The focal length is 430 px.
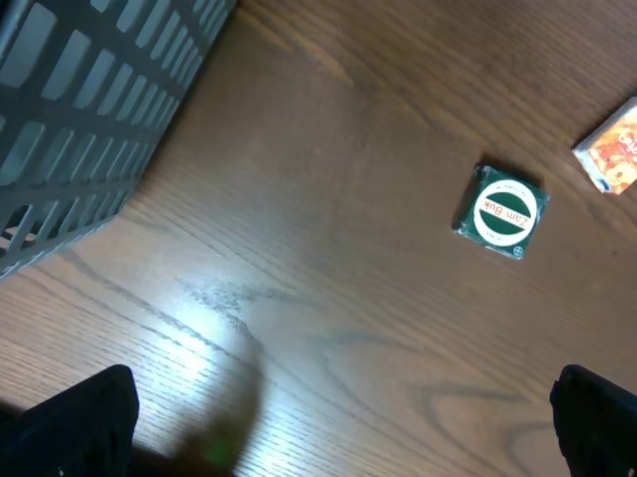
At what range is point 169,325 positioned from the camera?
0.384 m

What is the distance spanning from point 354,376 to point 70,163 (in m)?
0.289

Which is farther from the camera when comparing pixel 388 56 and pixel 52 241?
pixel 388 56

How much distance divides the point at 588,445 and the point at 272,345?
12.89 inches

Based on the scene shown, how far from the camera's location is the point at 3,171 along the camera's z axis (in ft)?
0.537

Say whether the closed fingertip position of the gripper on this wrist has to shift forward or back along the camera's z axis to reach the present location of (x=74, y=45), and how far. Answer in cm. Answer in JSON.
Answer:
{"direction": "forward", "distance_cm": 6.7}

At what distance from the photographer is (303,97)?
36.4 centimetres

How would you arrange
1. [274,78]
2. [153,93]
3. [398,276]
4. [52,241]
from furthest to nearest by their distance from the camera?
[398,276], [274,78], [153,93], [52,241]

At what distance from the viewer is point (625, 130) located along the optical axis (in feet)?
1.129

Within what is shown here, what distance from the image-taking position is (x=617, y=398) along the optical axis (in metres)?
0.073

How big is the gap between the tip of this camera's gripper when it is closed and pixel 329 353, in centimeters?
30.5

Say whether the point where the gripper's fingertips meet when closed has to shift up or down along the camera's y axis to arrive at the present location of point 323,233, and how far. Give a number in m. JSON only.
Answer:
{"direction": "up", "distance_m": 0.038}

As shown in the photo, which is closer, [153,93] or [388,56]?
[153,93]

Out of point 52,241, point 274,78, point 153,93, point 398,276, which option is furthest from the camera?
point 398,276

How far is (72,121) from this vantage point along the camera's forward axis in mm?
192

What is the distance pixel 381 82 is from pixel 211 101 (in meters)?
0.143

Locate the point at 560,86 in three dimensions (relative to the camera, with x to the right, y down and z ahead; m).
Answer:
(0.215, -0.135, 0.369)

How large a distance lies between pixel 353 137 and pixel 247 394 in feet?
0.816

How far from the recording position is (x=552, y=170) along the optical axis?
0.377 m

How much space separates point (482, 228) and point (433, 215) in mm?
44

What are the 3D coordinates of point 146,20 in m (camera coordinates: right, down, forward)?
(-0.081, -0.103, 0.206)

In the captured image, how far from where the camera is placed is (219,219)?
1.228ft

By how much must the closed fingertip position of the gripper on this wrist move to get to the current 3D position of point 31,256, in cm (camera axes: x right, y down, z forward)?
(-15.4, -2.5, 13.7)

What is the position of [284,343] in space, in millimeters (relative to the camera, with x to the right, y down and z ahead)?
(-30, 95, 389)

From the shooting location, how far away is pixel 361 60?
361mm

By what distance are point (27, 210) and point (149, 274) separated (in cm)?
18.4
